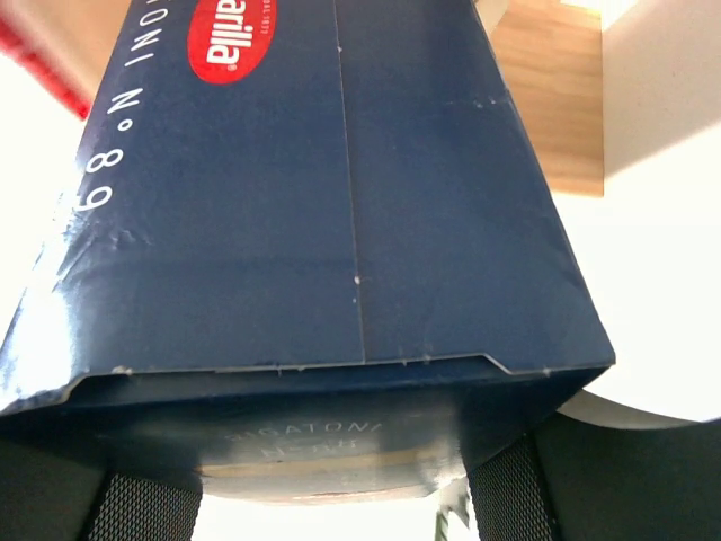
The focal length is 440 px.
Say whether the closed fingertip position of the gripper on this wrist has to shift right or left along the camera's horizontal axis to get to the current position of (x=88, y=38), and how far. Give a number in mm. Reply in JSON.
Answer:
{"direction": "left", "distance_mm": 147}

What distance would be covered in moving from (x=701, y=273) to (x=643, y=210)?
79mm

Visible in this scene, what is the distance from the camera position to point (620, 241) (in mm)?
392

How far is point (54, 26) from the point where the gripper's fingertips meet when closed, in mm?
223

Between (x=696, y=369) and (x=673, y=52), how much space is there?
0.245 meters

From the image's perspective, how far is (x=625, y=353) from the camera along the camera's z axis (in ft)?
1.238

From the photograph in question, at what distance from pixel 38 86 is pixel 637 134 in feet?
1.460

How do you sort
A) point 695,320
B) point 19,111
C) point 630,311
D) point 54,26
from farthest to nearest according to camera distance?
point 19,111
point 630,311
point 695,320
point 54,26

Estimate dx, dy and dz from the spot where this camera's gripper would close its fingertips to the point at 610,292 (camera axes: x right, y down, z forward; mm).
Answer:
(235, -3, 253)

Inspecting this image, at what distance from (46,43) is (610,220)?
0.441 metres

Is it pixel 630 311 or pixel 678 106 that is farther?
pixel 630 311

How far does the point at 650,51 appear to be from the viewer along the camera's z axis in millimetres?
368

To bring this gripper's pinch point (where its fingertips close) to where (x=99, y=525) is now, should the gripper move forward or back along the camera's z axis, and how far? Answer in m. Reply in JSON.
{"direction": "back", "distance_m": 0.120}

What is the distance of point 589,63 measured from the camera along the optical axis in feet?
1.395

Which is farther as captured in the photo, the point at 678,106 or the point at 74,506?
the point at 678,106

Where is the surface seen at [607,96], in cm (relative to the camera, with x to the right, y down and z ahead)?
(23.6, -17.3, 41.8)

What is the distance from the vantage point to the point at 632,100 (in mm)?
385

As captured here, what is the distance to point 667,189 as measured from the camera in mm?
341

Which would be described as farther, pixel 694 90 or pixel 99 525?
pixel 694 90

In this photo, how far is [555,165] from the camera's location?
410mm

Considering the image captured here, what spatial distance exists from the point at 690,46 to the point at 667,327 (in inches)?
8.37

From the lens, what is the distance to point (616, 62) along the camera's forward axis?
0.409 m

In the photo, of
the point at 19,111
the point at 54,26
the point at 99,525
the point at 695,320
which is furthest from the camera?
the point at 19,111

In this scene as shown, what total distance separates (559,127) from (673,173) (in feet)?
0.366

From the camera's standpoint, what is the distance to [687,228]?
1.053 ft

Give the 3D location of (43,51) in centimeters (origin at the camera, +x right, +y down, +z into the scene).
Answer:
(-16.9, -12.0, 23.3)

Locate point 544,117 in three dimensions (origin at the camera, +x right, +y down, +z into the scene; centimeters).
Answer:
(17.3, -15.0, 41.3)
